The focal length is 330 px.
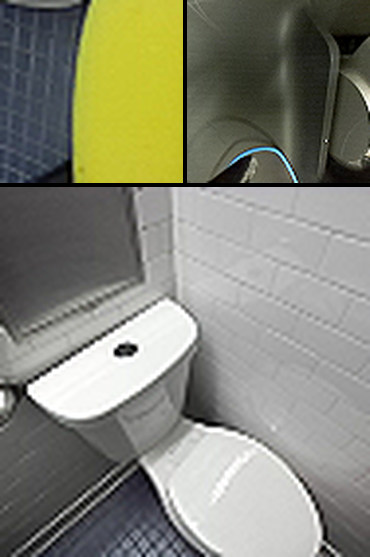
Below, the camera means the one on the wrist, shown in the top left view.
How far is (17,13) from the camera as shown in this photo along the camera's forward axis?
31.55 inches

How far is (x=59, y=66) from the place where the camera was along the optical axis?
0.762m

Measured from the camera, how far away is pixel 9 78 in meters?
0.853

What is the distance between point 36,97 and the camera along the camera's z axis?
0.818 m

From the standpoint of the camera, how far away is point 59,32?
0.746 meters

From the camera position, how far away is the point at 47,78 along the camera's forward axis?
0.787 metres

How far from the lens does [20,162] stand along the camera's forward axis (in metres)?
0.888
